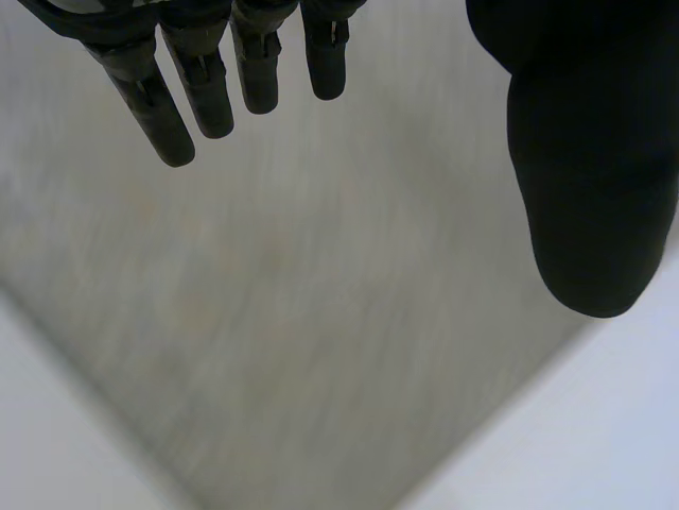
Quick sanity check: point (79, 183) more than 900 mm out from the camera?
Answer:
no
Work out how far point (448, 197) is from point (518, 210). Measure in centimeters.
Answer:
It's about 11.8 cm.
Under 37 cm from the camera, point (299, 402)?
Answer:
no
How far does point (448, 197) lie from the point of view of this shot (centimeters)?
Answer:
It's 64.2 cm away.
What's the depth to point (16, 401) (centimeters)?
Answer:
50.3 cm, roughly.
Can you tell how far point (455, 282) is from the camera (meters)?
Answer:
I'd estimate 0.639 m.
